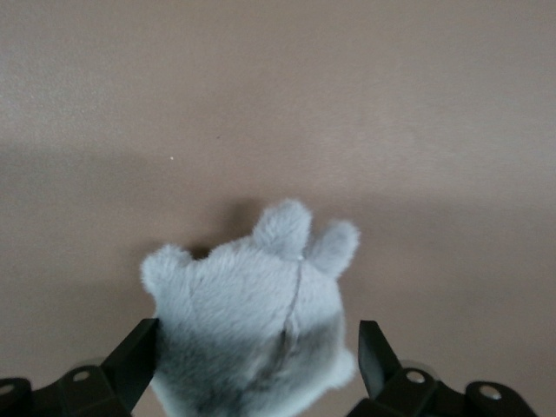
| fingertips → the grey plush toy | 37 mm. |
